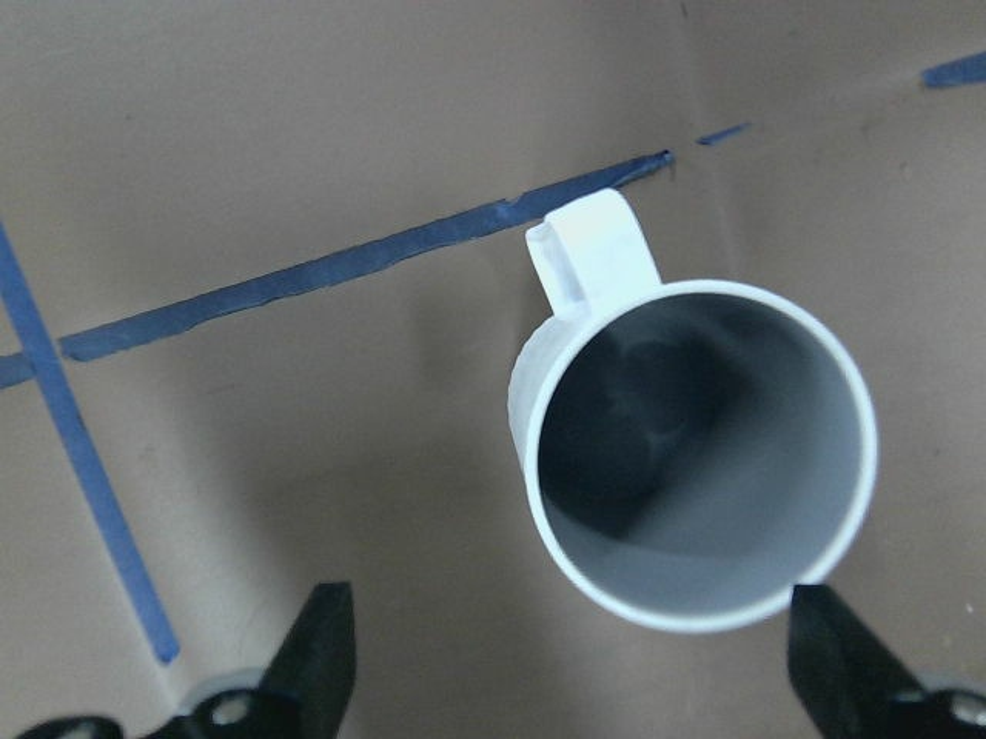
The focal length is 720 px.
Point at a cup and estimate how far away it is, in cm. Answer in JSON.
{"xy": [692, 453], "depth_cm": 25.1}
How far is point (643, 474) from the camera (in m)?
0.257
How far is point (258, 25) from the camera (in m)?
0.233
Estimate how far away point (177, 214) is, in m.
0.241
